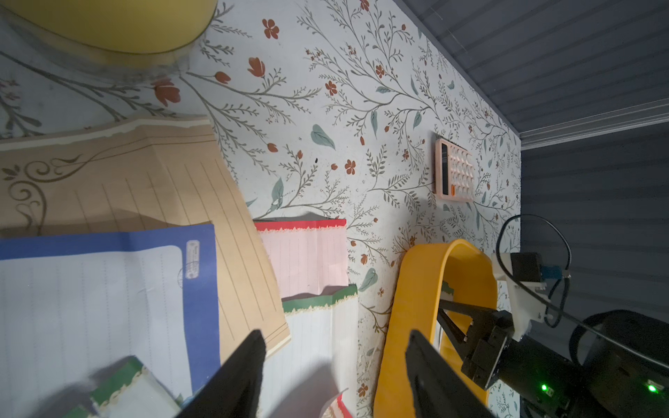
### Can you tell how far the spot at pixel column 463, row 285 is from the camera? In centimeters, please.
Roughly 36.5 cm

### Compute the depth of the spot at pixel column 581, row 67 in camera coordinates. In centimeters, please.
Roughly 45.2 cm

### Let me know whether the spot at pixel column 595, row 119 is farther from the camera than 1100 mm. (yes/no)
No

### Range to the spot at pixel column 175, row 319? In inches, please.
Roughly 5.8 in

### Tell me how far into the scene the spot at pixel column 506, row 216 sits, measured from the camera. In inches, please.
Roughly 21.9 in

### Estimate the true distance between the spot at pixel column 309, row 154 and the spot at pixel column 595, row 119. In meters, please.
Roughly 0.782 m

